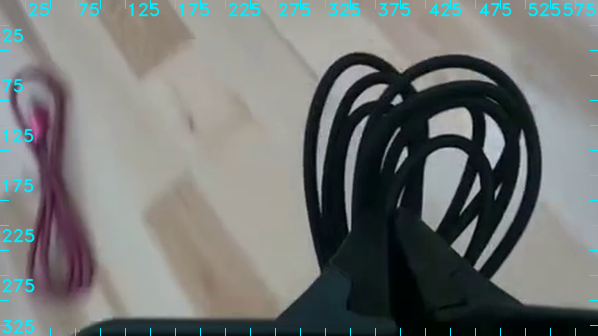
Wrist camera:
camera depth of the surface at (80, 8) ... 328 mm
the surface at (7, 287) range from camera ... 292 mm
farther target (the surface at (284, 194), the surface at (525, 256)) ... the surface at (284, 194)
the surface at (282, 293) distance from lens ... 234 mm
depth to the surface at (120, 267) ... 268 mm
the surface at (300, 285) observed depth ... 232 mm
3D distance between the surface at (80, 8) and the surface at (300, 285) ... 256 mm
